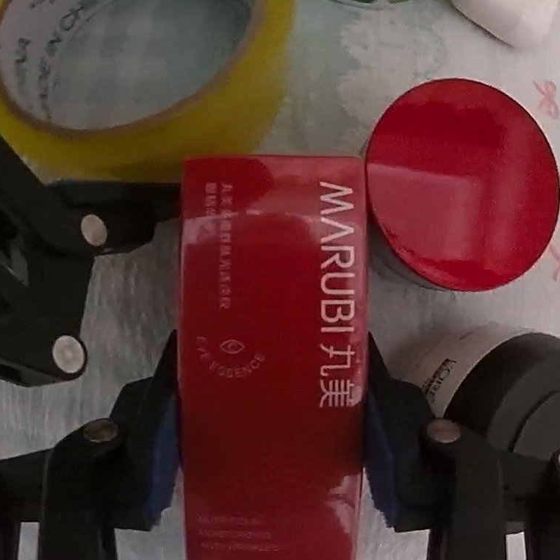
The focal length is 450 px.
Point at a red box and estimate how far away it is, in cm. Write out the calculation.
Location: (270, 355)
Opposite edges: (178, 368), (368, 368)
Size in the image = 368 − 178 = 190 px
True size ≈ 3.9 cm
Distance from the camera = focal length × true size ÷ size in the image = 450 × 3.9 ÷ 190 = 9.2 cm
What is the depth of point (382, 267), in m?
0.123
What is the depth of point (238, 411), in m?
0.087
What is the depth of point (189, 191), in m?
0.096
